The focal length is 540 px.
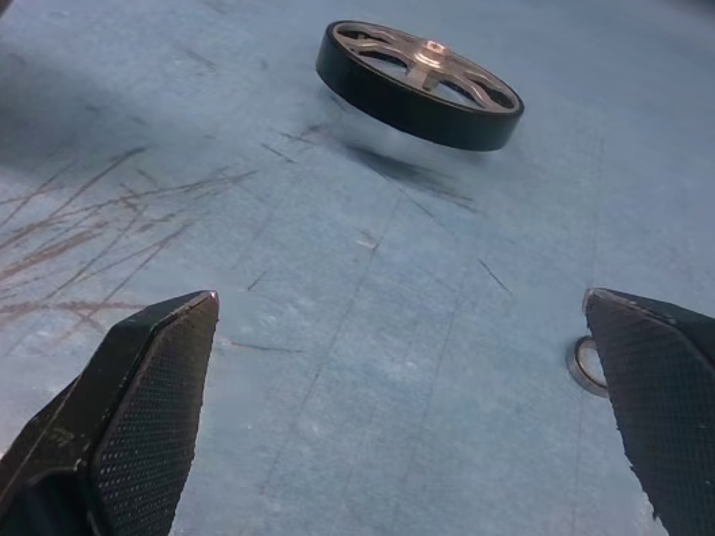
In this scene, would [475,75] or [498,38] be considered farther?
[498,38]

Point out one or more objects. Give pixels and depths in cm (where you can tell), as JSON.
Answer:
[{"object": "rotor", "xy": [421, 83], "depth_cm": 19.3}, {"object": "small metal ring", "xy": [578, 367]}]

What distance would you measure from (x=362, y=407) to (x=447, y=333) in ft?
0.13

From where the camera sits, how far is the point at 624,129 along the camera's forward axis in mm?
305

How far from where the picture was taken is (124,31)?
0.22 metres

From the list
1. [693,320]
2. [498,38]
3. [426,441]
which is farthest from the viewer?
[498,38]

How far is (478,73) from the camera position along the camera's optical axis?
230mm

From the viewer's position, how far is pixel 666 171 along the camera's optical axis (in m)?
0.29

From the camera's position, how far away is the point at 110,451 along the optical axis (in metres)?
0.06

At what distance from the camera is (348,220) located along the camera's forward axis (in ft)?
0.63

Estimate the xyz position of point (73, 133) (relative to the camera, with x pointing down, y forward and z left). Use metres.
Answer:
(-0.047, 0.180, 0.098)

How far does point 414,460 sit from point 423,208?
9.7cm

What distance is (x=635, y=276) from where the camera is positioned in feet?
0.73

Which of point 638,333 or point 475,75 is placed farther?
point 475,75

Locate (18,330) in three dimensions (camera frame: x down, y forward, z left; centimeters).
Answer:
(1.6, 13.5, 8.8)

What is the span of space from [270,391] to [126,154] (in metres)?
0.10

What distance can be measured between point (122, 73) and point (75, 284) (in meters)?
0.10

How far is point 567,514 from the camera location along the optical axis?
14.8 cm
